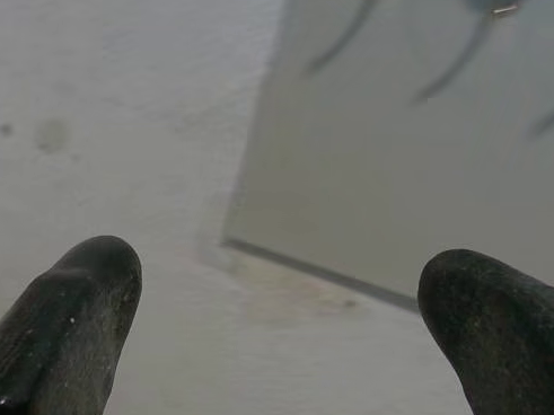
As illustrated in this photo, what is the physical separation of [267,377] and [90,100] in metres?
0.214

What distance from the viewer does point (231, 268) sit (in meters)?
0.291

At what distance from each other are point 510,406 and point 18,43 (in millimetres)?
330

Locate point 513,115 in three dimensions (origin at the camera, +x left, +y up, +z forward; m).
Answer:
(-0.118, 0.046, 0.237)

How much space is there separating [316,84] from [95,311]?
0.208 m

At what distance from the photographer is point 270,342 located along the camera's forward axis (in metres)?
0.295

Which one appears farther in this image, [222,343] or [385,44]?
[222,343]

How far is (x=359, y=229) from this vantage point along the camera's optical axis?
0.266m

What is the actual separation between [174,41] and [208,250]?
129 millimetres

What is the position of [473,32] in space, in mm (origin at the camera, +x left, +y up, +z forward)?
(-96, 86, 233)

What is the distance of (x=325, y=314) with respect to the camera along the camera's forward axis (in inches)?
11.10

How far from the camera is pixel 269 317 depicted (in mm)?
291

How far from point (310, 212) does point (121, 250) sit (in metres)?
0.186

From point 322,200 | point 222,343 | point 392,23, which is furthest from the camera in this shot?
point 222,343

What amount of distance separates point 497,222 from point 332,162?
9.3 cm

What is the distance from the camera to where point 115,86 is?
28.2 cm

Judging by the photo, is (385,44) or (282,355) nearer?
(385,44)

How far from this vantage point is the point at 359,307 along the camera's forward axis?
0.906ft

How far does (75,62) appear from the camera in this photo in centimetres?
28.5

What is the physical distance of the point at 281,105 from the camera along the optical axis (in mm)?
262

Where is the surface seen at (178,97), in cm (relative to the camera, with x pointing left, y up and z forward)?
(5.9, 6.6, 27.5)

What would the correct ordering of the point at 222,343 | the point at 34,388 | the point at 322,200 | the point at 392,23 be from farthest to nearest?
the point at 222,343, the point at 322,200, the point at 392,23, the point at 34,388
